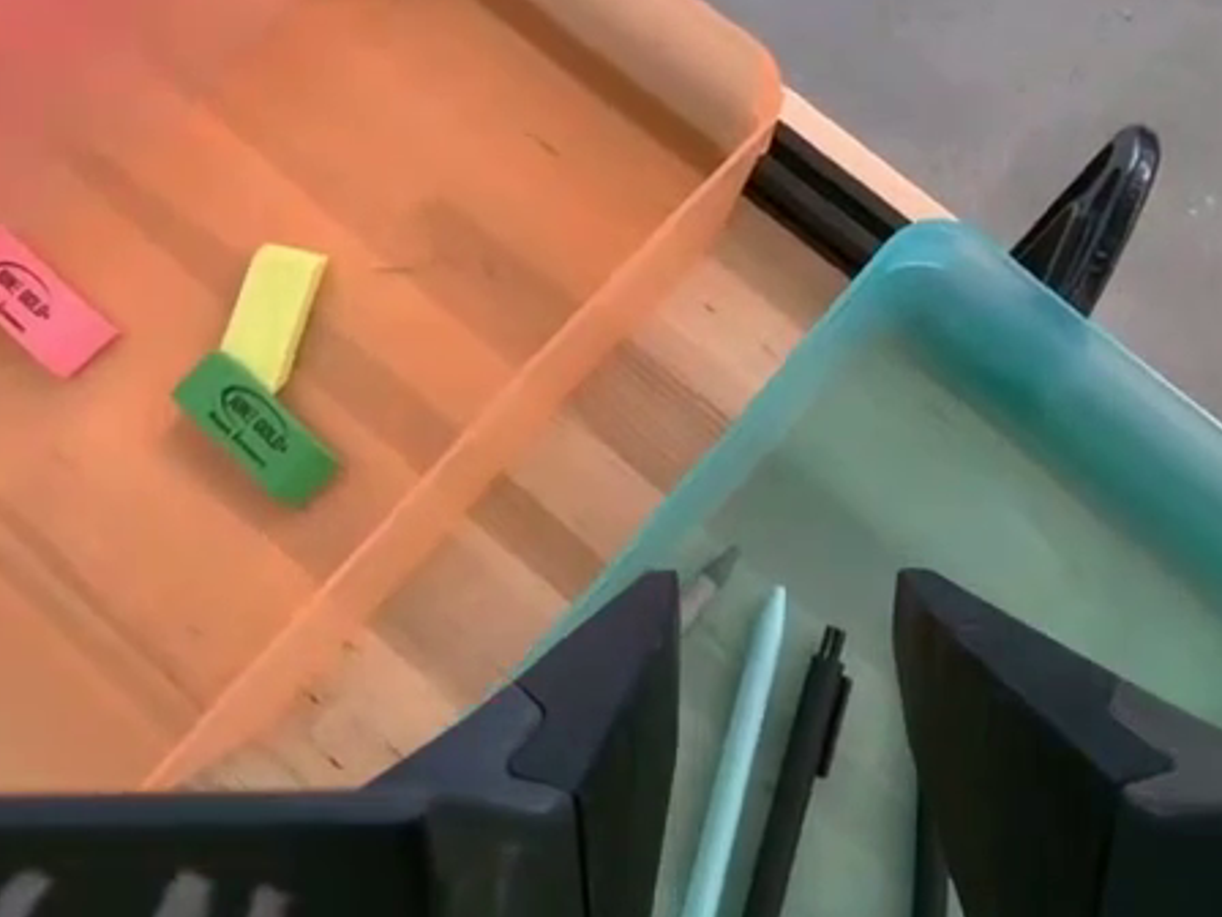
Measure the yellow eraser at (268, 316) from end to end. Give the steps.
Actual size ≈ 4.1 cm
Edge pixels: (251, 371), (291, 249)
Size in pixels = √((291 − 251)² + (371 − 249)²) = 128 px
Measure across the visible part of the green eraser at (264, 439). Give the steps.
Actual size ≈ 4.9 cm
Edge pixels: (195, 370), (315, 490)
Size in pixels = √((315 − 195)² + (490 − 370)²) = 170 px
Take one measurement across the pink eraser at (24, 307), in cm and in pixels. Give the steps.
Actual size ≈ 2.2 cm
Edge pixels: (6, 328), (56, 274)
Size in pixels = √((56 − 6)² + (328 − 274)²) = 74 px
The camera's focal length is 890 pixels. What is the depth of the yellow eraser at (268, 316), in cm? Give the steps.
Depth = focal length × actual size / size in pixels = 890 × 4.1 / 128 = 28.5 cm
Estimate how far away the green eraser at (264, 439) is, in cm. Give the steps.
Depth = focal length × actual size / size in pixels = 890 × 4.9 / 170 = 25.7 cm
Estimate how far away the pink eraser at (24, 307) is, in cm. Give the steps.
Depth = focal length × actual size / size in pixels = 890 × 2.2 / 74 = 26.5 cm
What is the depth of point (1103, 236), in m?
0.264
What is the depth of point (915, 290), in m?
0.266
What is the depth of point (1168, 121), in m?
1.361
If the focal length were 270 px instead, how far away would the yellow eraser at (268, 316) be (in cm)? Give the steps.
Depth = focal length × actual size / size in pixels = 270 × 4.1 / 128 = 8.6 cm
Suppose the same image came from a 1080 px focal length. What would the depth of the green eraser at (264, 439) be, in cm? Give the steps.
Depth = focal length × actual size / size in pixels = 1080 × 4.9 / 170 = 31.1 cm
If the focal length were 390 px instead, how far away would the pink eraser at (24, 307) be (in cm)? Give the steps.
Depth = focal length × actual size / size in pixels = 390 × 2.2 / 74 = 11.6 cm
